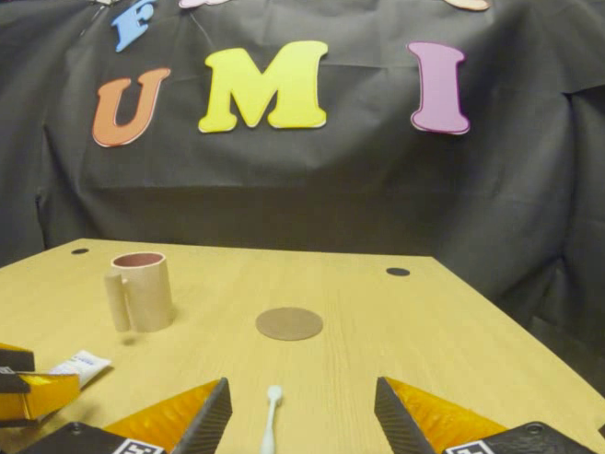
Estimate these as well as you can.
Input: how far between pixel 459,264 and pixel 517,279
Report lengths in cm. A rough figure will do.
Output: 18
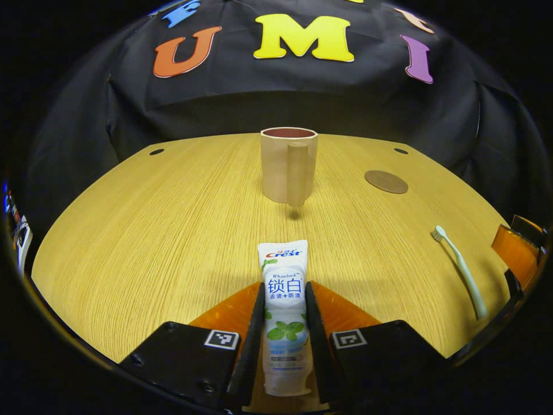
Input: how far between pixel 366,207 and pixel 262,193
Report lengths in cm. A rough figure will do.
Output: 15
